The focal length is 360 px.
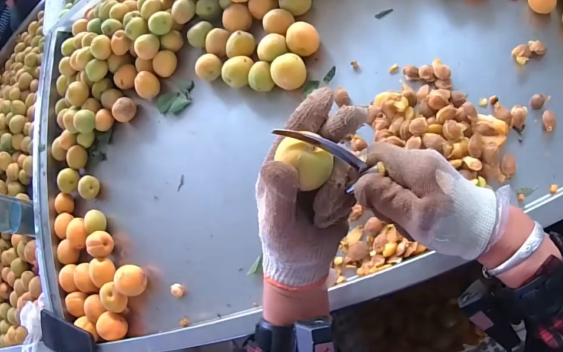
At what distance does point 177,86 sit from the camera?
1.988 feet

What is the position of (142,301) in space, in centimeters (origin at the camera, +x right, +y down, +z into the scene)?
(-24.0, 20.9, 55.7)

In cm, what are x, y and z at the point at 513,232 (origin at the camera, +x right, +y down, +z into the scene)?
(17.1, 4.4, 22.9)

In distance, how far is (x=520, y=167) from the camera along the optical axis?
0.366 metres

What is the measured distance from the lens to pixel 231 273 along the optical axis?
492mm

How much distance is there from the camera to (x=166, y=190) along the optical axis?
569 millimetres

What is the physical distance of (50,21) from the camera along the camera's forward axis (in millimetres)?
784

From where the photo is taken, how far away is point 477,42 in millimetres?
427

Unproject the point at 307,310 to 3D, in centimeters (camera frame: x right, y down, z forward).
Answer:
(2.2, 12.3, 31.7)

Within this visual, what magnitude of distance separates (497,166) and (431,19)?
0.244m

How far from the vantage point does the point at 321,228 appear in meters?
0.300

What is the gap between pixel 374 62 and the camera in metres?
0.469

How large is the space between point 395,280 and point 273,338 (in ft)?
0.448

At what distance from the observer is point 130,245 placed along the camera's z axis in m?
0.580
